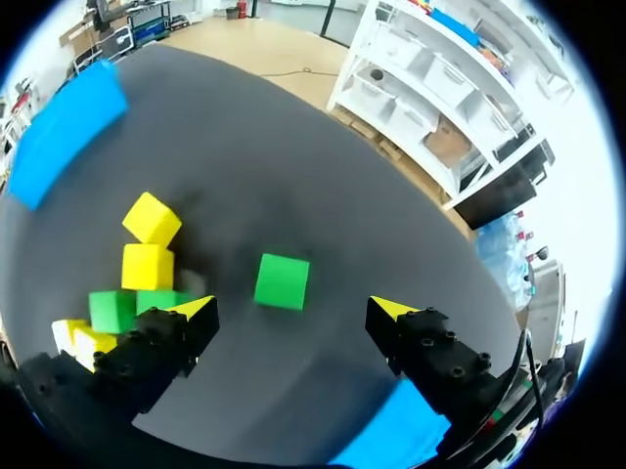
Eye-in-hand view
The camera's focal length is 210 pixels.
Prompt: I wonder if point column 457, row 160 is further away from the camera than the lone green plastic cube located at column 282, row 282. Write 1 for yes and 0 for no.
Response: 1

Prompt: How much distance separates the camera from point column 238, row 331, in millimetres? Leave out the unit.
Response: 126

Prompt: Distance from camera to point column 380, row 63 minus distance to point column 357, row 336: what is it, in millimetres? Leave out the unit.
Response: 658

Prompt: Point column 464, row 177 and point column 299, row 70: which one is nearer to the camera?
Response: point column 464, row 177

